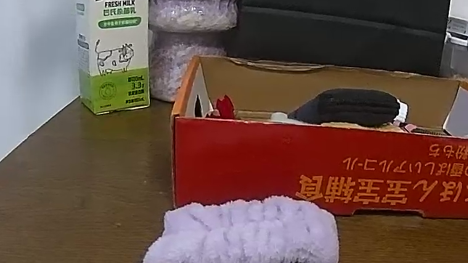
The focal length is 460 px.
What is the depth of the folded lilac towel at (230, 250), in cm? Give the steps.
Actual size ≈ 9.9 cm
Opposite edges: (147, 250), (339, 250)
Size in pixels = 339 - 147 = 192 px
Depth = focal length * actual size / size in pixels = 460 * 9.9 / 192 = 23.7 cm
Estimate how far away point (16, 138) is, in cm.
69.9
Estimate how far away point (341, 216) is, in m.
0.338
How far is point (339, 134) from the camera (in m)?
0.304
